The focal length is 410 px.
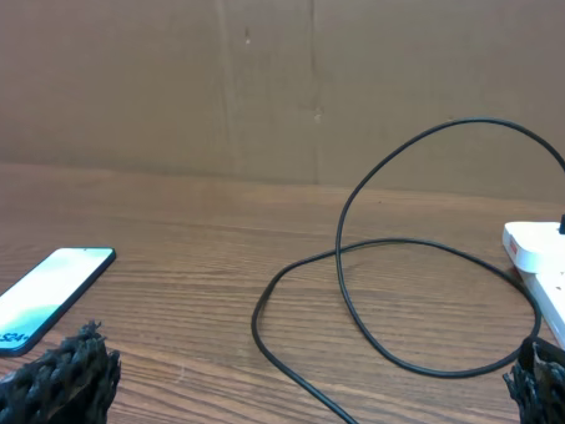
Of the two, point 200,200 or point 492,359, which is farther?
point 200,200

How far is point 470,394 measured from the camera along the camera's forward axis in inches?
11.09

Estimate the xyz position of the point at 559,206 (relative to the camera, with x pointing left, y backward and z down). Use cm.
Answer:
(-38.5, -52.6, -0.8)

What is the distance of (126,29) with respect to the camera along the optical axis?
64.4 cm

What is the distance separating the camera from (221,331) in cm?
36.9

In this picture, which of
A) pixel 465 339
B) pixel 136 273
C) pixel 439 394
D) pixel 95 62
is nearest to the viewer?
pixel 439 394

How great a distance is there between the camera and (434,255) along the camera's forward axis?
447 millimetres

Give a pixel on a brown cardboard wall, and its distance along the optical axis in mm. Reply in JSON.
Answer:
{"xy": [324, 72], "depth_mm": 569}

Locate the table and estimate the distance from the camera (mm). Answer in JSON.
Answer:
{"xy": [412, 306], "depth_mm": 373}

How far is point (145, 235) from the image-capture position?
0.543 m

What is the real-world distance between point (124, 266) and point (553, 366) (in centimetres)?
46.8

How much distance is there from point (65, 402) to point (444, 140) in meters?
0.564

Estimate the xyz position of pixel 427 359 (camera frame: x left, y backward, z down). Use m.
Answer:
(-0.116, -0.315, 0.119)

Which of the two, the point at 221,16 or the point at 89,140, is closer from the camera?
the point at 221,16

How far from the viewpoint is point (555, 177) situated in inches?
20.70

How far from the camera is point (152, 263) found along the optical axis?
18.95 inches

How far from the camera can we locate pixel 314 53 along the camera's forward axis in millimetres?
561

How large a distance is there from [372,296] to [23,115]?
0.752 metres

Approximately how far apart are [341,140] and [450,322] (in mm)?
336
